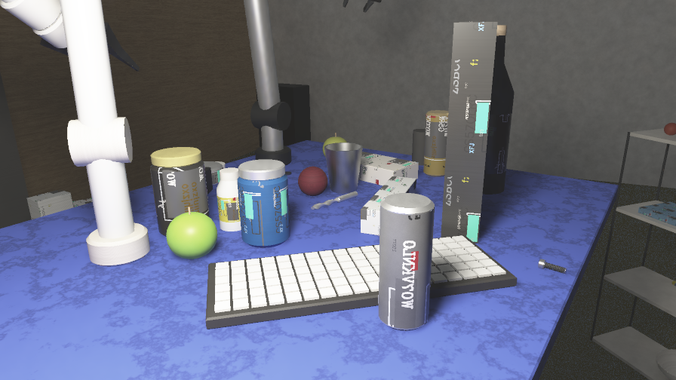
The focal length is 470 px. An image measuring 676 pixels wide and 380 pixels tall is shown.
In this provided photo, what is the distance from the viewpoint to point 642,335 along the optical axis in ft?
6.379

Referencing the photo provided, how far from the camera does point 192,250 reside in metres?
0.621

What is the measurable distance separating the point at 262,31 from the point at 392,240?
68.9 cm

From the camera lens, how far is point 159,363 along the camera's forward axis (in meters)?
0.441

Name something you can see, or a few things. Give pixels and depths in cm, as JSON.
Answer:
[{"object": "bolt", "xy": [551, 266], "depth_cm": 59.9}, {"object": "can", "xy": [405, 260], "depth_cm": 45.7}, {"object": "ball", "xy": [312, 181], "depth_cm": 86.1}, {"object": "bottle", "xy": [228, 200], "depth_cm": 72.1}]

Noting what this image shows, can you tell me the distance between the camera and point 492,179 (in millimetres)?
883

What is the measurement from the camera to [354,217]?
0.787m

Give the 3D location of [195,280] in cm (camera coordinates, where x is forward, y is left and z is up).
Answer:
(59.2, 17.8, -11.2)

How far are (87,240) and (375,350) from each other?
0.420m

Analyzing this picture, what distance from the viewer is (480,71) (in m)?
0.612

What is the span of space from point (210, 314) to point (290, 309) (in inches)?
3.26

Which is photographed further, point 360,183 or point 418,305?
point 360,183

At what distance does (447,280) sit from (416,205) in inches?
5.88

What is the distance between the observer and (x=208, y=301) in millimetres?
518

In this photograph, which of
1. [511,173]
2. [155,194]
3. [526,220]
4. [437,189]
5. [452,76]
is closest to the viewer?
[452,76]

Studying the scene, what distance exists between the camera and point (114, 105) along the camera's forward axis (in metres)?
0.602

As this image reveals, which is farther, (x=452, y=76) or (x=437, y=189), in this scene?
(x=437, y=189)

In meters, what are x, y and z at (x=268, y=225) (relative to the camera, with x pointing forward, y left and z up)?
(0.663, 0.098, -0.050)
